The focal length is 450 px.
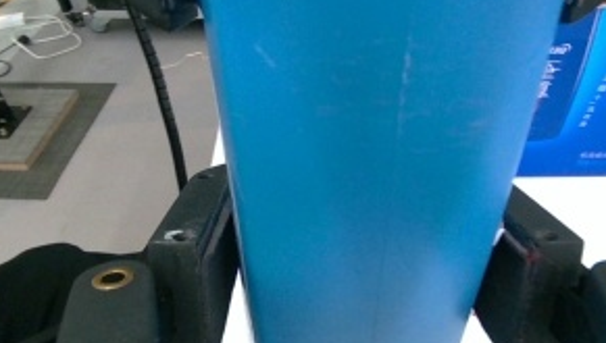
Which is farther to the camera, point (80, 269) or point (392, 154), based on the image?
point (80, 269)

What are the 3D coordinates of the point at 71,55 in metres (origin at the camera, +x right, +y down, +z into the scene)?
(-1.089, -0.550, 2.119)

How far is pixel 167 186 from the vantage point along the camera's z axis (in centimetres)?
144.8

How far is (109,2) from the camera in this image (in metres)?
2.35

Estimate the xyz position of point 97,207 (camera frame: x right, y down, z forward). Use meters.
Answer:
(-0.631, 0.108, 1.380)

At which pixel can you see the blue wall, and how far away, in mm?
[371, 131], 54 mm

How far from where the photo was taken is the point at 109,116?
1731 millimetres

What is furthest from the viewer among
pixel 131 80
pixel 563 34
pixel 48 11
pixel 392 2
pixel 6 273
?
pixel 48 11

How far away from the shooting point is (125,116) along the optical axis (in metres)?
1.73

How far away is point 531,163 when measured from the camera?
0.40m

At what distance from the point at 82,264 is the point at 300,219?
459mm

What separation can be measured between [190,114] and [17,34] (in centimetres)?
127.2

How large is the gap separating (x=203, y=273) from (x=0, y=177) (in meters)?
1.72

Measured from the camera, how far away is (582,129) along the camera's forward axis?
0.37 meters

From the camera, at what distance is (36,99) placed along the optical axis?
1.80 metres

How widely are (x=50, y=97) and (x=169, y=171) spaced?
714 millimetres

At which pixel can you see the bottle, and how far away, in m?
(377,171), 0.057 m

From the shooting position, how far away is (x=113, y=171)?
1.50 metres

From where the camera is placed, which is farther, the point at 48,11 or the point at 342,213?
the point at 48,11
